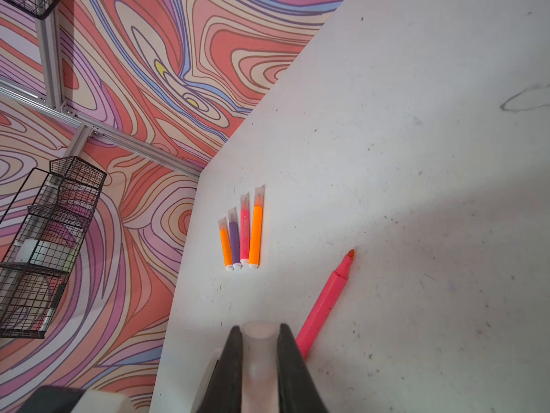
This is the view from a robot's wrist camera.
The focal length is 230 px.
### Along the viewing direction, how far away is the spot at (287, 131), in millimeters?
Around 410 mm.

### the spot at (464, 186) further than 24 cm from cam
No

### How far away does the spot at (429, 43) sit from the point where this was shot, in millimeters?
Roughly 238 mm.

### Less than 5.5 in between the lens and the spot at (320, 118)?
No

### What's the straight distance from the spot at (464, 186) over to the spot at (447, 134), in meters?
My estimate is 0.046 m.

